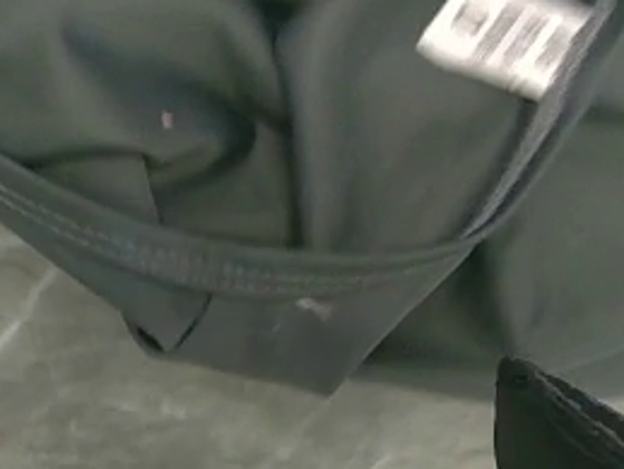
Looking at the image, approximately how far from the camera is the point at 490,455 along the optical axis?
28.6 centimetres

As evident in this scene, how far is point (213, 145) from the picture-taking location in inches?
8.38

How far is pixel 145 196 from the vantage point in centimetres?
20.1

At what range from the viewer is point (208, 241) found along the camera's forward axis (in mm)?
196

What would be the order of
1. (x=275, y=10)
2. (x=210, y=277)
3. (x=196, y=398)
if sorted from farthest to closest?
1. (x=196, y=398)
2. (x=275, y=10)
3. (x=210, y=277)

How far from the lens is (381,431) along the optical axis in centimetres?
27.1

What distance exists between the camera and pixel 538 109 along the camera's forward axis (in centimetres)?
22.8

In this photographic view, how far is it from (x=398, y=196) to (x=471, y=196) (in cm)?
1.7

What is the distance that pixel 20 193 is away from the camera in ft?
0.627

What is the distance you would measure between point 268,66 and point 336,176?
30 millimetres

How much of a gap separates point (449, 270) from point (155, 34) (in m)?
0.085

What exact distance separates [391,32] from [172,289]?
0.080 meters

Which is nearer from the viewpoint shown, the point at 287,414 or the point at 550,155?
the point at 550,155

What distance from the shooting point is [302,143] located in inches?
8.67

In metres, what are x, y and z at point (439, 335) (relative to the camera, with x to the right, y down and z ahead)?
(0.032, 0.026, 0.242)

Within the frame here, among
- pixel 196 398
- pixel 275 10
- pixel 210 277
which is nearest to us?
pixel 210 277

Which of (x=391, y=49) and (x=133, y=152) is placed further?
(x=391, y=49)

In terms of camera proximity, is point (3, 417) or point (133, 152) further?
point (3, 417)

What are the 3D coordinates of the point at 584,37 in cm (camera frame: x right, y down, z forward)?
(6.3, -4.6, 22.5)

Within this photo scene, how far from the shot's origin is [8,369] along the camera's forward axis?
0.230 m

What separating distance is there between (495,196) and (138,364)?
0.099 m

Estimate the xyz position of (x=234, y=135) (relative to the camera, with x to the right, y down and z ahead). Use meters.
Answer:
(-0.018, -0.023, 0.220)

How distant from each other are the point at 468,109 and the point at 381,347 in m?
0.065
